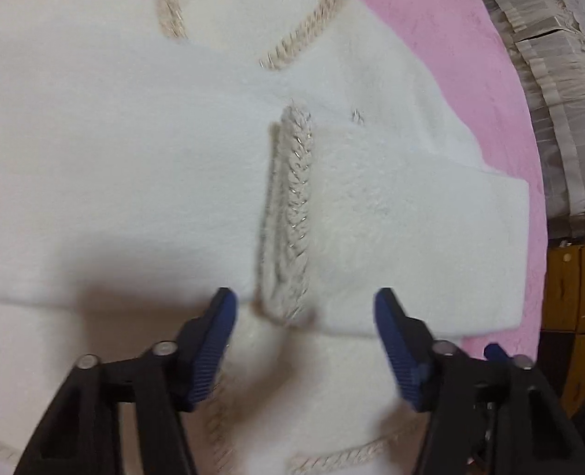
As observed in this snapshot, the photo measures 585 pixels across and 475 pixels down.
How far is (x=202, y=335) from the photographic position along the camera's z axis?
0.298 feet

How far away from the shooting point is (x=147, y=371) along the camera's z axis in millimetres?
70

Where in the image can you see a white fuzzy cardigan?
[105, 164]

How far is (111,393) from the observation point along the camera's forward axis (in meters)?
0.065

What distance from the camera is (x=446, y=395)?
0.192 feet

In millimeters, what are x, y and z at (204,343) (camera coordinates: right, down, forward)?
(-30, 36, 88)

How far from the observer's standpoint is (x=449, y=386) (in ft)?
0.201

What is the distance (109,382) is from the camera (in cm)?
6.5

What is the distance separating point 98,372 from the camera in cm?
6.5

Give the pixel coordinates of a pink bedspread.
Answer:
(467, 43)

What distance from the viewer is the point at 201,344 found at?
3.39 inches
